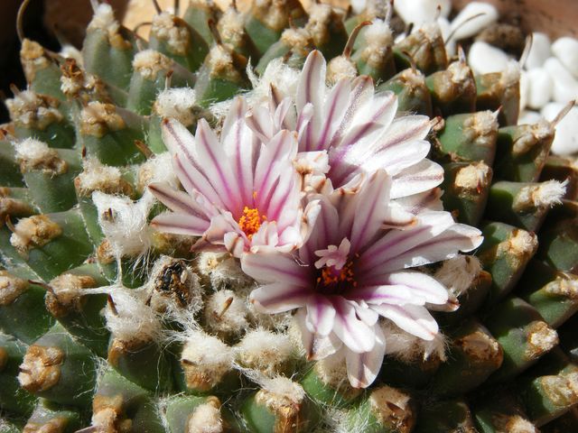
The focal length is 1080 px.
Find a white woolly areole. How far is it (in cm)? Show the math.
Position in the image: (125, 223)
Endpoints: (99, 191), (142, 253)
Apparent span = √((142 - 99)² + (253 - 191)²) = 75 px
Real span ≈ 1.0 cm
Depth = focal length × real span / apparent span = 1080 × 1.0 / 75 = 14.4 cm
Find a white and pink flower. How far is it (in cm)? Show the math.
Position in the image: (362, 272)
Endpoints: (270, 312), (451, 215)
Apparent span = √((451 - 270)² + (312 - 215)²) = 205 px
Real span ≈ 2.6 cm
Depth = focal length × real span / apparent span = 1080 × 2.6 / 205 = 13.7 cm
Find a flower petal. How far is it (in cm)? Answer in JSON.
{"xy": [277, 269], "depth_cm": 13.5}
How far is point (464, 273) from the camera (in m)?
0.143
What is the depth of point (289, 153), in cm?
13.9
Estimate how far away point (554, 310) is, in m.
0.154
